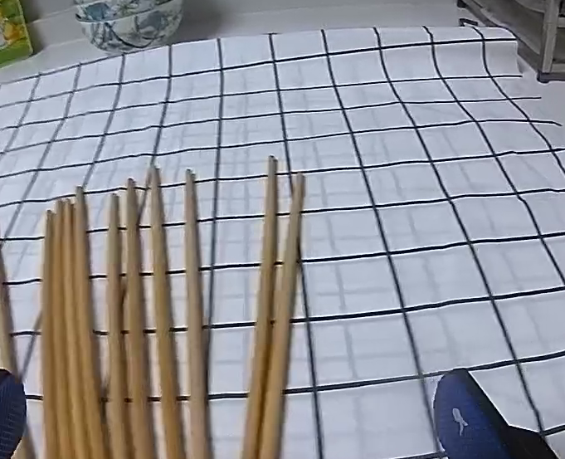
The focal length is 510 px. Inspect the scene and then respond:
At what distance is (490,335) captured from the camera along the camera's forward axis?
22.2 cm

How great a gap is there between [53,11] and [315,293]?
525mm

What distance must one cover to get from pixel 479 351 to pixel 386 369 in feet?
0.148

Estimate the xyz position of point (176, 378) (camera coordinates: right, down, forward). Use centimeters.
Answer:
(-4.7, 6.7, 21.8)

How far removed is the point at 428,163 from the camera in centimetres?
32.2

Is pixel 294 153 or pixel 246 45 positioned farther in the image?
pixel 246 45

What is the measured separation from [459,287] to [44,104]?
15.10 inches

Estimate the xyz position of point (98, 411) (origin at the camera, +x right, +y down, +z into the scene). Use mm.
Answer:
(-79, 79, 201)

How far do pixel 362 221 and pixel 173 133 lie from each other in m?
0.166

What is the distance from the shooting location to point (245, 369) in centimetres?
22.0

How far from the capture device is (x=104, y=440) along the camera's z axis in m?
0.191

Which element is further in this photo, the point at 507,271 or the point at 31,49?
the point at 31,49

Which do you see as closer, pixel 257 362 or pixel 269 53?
pixel 257 362

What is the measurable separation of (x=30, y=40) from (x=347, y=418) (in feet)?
1.939

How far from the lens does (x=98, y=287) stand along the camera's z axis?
261 mm

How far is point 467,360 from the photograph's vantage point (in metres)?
0.214

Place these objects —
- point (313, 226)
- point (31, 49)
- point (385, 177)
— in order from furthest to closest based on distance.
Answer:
point (31, 49)
point (385, 177)
point (313, 226)

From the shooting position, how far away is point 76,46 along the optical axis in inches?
21.96

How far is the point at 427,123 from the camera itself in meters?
0.356

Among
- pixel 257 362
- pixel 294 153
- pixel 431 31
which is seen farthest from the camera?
pixel 431 31

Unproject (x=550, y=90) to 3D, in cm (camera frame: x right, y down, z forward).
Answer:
(23.6, -12.2, 39.0)

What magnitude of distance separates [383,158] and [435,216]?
0.062 meters

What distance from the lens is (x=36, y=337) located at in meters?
0.237
